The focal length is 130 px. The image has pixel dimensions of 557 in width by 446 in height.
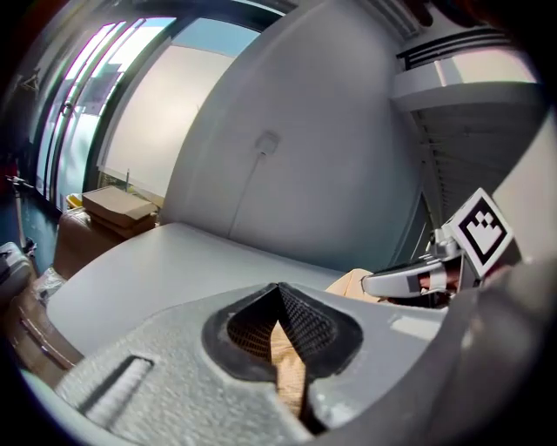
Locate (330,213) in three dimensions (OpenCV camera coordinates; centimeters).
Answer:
(33.9, -4.3, 81.7)

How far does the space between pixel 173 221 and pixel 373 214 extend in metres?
1.389

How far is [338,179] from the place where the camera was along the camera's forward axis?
30.33 inches

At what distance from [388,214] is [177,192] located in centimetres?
164.9

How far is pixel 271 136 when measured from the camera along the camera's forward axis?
0.591 metres

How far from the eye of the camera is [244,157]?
1.916 ft

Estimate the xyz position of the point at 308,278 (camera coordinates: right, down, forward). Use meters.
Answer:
(0.139, 0.262, 0.560)

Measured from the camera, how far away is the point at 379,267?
1.279m

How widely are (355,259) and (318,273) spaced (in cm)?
61.1

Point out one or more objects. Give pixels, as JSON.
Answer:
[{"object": "tan cloth", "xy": [288, 371]}]

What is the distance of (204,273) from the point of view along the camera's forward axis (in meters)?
0.334

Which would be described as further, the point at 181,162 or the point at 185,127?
the point at 185,127

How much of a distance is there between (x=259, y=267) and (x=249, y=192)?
36.2 centimetres

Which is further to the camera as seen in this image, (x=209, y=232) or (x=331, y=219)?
(x=331, y=219)

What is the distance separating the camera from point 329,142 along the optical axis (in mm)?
687

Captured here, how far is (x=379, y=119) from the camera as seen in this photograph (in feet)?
2.491

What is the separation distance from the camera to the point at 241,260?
498 millimetres

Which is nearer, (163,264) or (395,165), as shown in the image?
(163,264)
